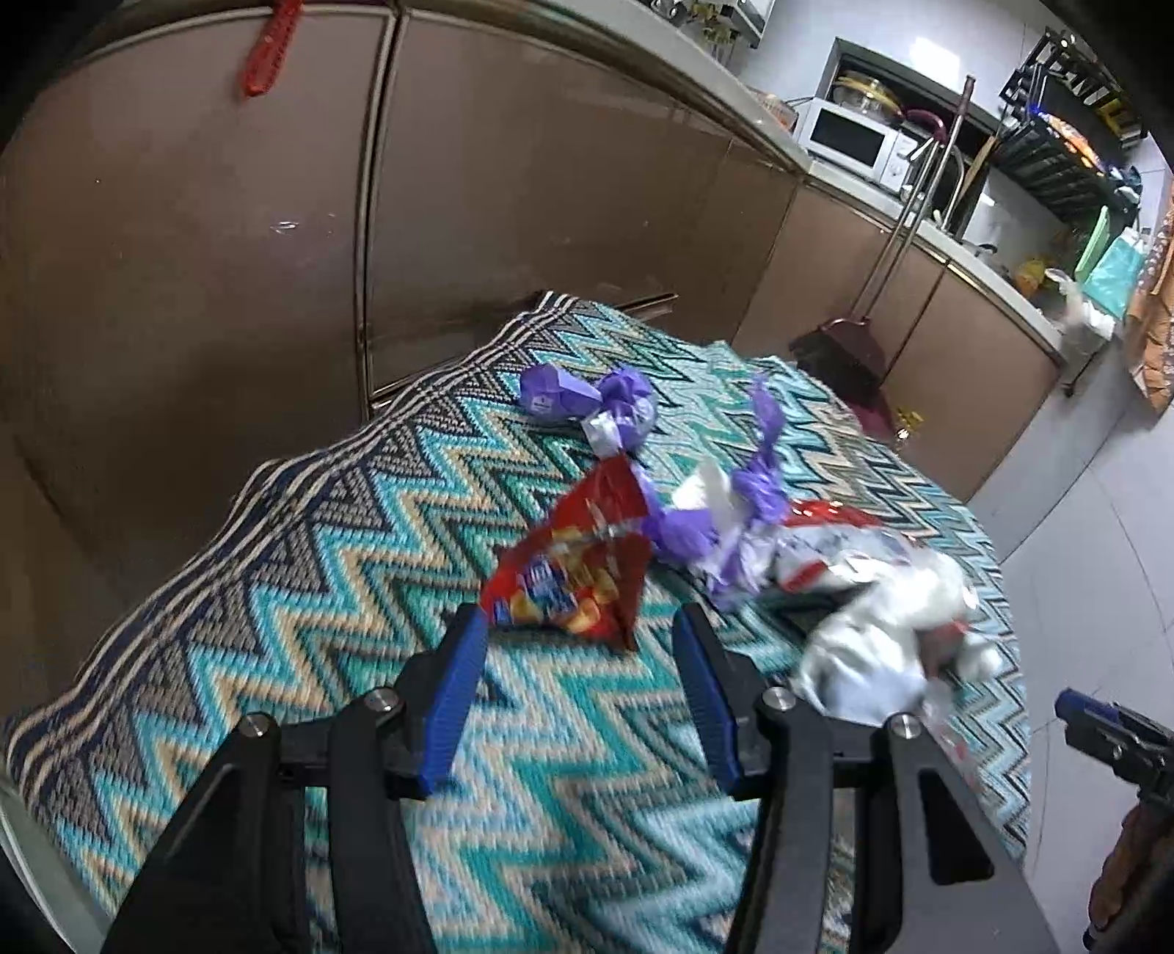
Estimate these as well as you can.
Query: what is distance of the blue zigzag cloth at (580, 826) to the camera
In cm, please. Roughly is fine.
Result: about 14 cm
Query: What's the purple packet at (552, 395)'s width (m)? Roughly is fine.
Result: about 0.05 m
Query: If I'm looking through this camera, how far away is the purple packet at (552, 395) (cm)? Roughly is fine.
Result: about 28 cm
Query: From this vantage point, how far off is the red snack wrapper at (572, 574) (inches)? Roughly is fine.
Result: about 7 in
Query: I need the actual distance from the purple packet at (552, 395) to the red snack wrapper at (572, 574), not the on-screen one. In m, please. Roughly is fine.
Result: about 0.14 m
